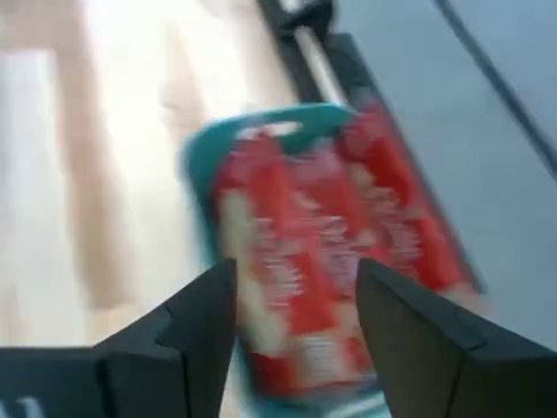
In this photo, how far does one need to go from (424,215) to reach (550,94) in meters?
1.923

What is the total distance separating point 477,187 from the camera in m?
1.430

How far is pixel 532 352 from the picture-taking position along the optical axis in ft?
0.193

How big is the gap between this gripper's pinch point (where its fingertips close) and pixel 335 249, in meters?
0.158

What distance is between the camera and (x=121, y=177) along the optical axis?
12.57 inches

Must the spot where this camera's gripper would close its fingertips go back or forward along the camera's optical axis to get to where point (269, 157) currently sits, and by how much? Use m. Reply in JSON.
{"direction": "forward", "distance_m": 0.150}

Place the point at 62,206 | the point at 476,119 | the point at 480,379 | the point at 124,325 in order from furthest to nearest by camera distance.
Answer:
the point at 476,119
the point at 62,206
the point at 124,325
the point at 480,379

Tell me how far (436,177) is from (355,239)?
1.279 m

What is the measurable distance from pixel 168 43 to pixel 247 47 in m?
0.083

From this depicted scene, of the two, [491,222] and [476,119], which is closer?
[491,222]

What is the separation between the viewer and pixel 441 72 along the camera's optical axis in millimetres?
1656

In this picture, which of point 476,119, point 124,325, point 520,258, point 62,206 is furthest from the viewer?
point 476,119

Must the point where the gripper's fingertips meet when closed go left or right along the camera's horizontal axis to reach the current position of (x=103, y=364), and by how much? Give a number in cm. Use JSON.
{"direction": "left", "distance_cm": 2.3}

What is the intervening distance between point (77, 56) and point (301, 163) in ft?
0.833

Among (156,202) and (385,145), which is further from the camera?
(156,202)

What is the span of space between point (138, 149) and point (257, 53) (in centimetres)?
16.7

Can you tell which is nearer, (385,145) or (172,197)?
(385,145)

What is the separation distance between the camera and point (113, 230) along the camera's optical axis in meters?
0.300

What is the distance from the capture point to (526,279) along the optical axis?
1.304m

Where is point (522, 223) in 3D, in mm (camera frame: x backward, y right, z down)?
(-1398, 895, 53)

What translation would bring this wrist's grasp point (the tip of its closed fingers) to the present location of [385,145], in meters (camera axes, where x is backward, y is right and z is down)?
(-0.148, 0.067, -0.062)

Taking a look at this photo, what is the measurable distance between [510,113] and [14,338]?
187.1cm

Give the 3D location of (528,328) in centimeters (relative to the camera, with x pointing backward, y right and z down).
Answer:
(-122.7, 80.6, 38.4)

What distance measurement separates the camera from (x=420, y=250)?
0.792 ft

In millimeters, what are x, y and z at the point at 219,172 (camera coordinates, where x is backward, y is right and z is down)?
(-267, -42, -26)

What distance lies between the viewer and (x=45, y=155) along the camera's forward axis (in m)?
0.315

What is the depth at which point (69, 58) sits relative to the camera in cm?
35.8
